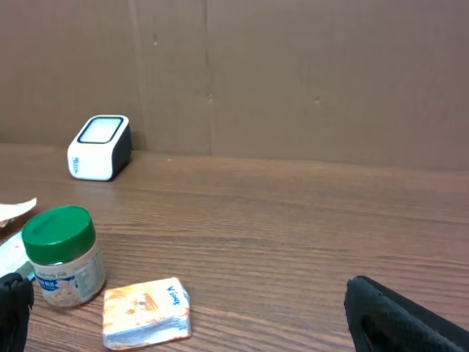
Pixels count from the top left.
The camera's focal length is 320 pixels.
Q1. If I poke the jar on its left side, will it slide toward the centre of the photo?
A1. yes

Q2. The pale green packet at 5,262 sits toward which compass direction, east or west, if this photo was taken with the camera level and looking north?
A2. west

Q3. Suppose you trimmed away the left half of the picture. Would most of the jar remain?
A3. no

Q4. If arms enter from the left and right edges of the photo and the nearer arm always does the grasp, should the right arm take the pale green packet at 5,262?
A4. no

